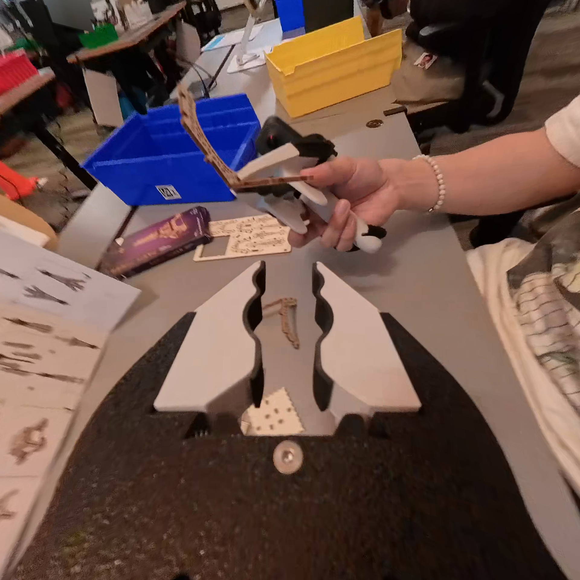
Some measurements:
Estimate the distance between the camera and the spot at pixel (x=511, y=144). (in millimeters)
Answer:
296
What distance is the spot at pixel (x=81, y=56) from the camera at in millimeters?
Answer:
2297
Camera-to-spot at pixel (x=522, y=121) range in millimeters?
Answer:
1551
